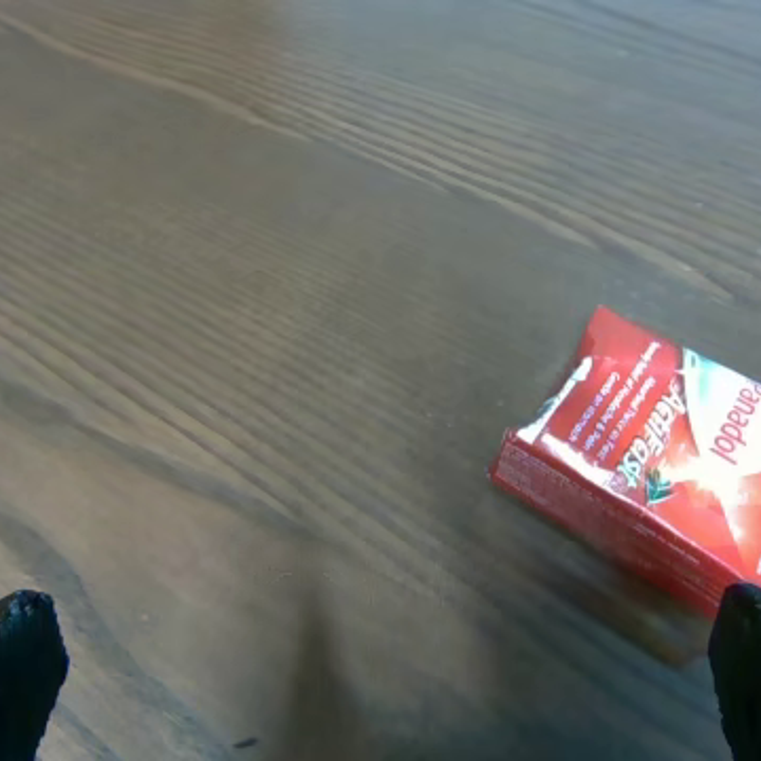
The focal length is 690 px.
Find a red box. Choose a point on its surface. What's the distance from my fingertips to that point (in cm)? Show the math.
Where the fingertips would meet: at (363, 624), depth ≈ 9.5 cm
Red box: at (664, 457), depth ≈ 20.3 cm
Forward = object depth − fingertip depth = 20.3 − 9.5 = 10.8 cm
Right of the fingertips ≈ 8.8 cm
Down from the fingertips ≈ -1.1 cm
Distance = √(forward² + right² + down²) = √(10.8² + 8.8² + (-1.1)²) = 14.0 cm
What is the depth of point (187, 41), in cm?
42.3
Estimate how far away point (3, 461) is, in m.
0.24
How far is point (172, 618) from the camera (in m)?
0.21
